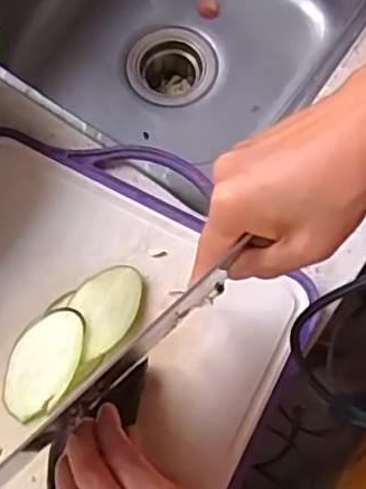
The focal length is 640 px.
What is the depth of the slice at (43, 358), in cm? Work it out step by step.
Opposite edges: (71, 309), (15, 420)
Physical size ≈ 8.9 cm
Size in pixels = sqrt((71 - 15)^2 + (420 - 309)^2) = 124 px
Distance from the camera = focal length * physical size / size in pixels = 640 * 8.9 / 124 = 45.9 cm
